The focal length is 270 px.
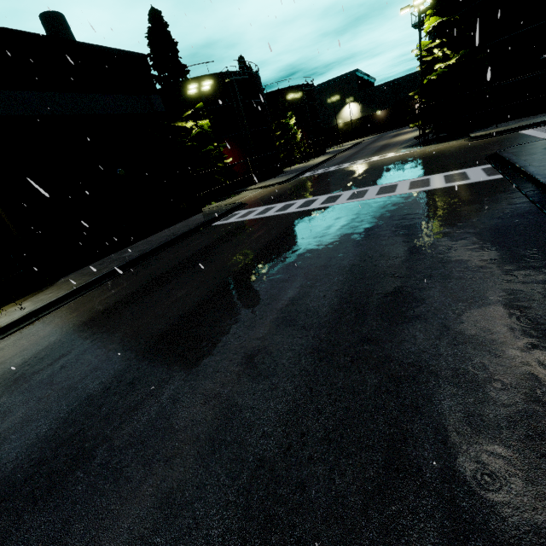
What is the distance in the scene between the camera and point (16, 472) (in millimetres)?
3885

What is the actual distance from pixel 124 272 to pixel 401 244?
37.6ft

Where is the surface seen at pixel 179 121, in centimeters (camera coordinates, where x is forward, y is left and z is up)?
(2609, 893, 1447)

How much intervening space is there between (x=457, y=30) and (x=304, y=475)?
3024 cm

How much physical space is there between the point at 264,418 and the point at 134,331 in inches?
186

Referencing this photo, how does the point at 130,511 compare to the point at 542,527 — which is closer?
the point at 542,527

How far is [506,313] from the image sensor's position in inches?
161

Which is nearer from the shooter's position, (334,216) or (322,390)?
(322,390)

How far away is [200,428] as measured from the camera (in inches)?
146

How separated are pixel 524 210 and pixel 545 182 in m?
1.60

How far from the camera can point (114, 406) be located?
4570 mm

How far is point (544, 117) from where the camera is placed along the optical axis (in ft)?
62.4

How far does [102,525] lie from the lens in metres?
2.93

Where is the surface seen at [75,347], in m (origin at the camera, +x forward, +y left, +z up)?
(6.94, 5.02, -1.90)

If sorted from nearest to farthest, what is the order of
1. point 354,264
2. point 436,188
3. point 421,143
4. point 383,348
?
point 383,348, point 354,264, point 436,188, point 421,143

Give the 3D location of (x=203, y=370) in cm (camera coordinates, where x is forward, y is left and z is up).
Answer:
(479, 122, -171)

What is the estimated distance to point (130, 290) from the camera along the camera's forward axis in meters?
9.92

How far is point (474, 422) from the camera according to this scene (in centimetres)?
286

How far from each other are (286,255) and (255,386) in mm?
5280

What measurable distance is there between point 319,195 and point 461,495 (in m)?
15.8

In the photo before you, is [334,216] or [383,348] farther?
[334,216]

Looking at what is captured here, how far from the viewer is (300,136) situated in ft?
164

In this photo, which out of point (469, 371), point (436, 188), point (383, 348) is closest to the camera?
point (469, 371)
